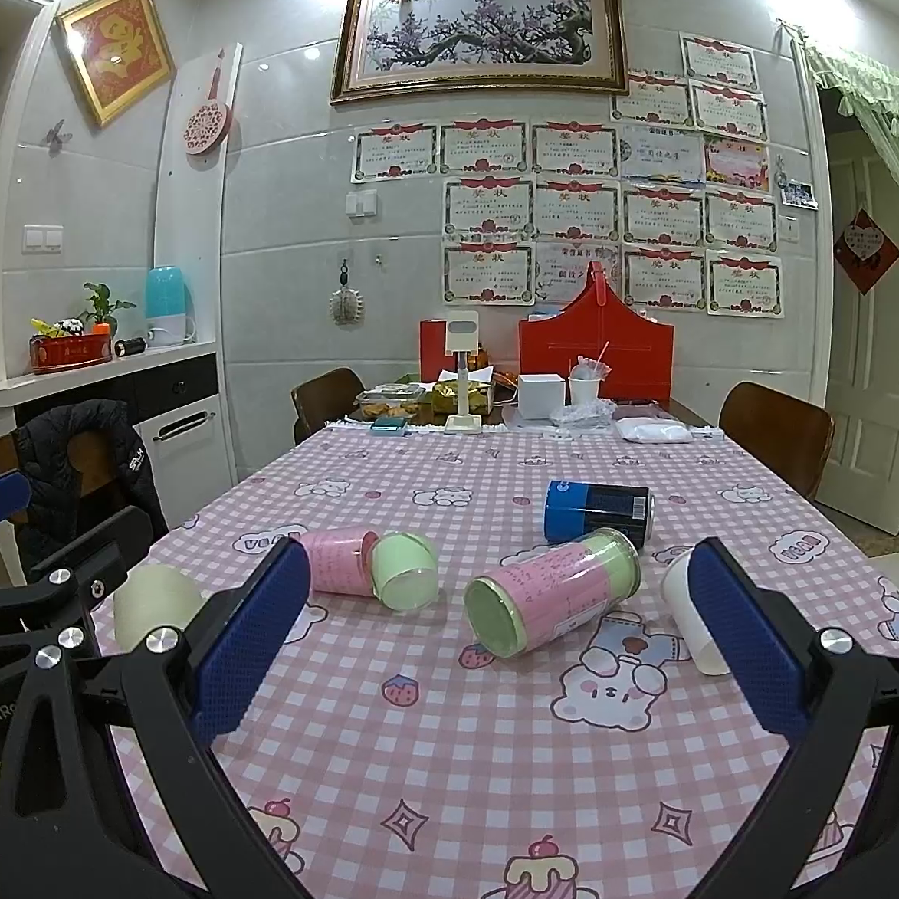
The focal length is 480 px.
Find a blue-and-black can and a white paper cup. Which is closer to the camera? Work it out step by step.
Blue-and-black can: pixel (577, 510), depth ≈ 47.4 cm
White paper cup: pixel (675, 592), depth ≈ 33.3 cm
Comparison: 33.3 < 47.4
Answer: white paper cup
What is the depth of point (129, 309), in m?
1.250
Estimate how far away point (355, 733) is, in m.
0.241
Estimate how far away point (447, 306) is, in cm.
142.9
